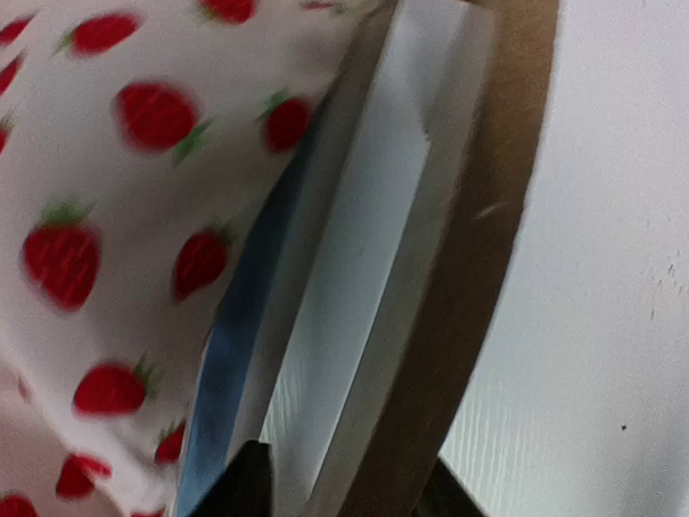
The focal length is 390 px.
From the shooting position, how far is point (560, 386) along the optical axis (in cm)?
20.1

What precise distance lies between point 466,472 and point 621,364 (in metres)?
0.118

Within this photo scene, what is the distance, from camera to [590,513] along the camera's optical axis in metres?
0.196

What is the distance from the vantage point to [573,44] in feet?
0.670

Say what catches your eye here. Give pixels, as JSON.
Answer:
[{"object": "footboard", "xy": [462, 304]}]

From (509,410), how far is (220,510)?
190 mm

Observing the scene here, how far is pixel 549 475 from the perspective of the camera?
200 mm

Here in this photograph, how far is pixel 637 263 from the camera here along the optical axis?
199 mm

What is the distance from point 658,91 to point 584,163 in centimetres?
10.0

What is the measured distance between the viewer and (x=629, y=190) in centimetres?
20.0

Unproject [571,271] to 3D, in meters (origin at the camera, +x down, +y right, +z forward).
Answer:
(0.008, 0.132, 0.202)

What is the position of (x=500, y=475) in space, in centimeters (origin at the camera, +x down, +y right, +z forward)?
(13.3, 9.6, 20.2)

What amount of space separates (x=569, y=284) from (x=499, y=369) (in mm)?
65

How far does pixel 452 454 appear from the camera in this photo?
8.06 inches

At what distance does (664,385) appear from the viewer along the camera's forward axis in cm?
19.5
